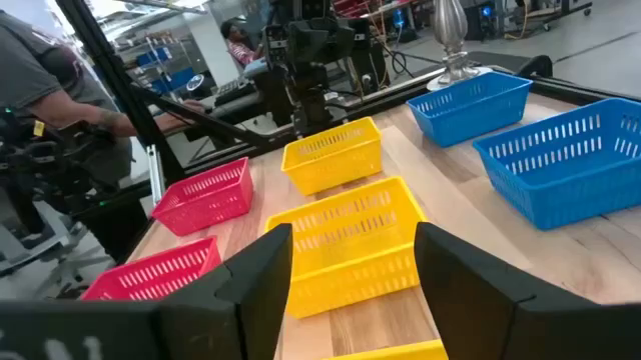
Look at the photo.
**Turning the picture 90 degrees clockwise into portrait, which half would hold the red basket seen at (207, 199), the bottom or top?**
Top.

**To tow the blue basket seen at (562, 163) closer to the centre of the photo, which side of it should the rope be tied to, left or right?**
Left.

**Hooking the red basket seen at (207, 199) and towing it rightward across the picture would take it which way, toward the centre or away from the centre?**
Toward the centre.

